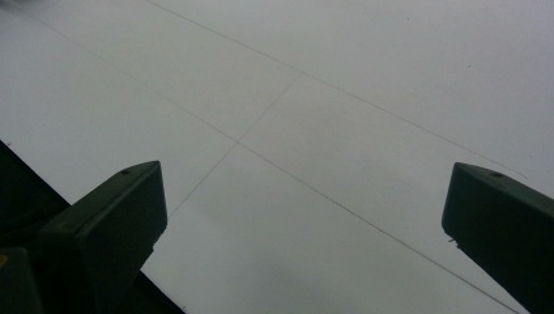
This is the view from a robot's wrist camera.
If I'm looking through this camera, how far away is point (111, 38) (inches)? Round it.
12
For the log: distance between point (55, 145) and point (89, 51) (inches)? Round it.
4
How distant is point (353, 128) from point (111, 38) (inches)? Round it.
10
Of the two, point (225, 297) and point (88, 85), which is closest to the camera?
point (225, 297)
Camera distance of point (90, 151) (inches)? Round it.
9
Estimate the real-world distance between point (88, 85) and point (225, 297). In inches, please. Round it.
9
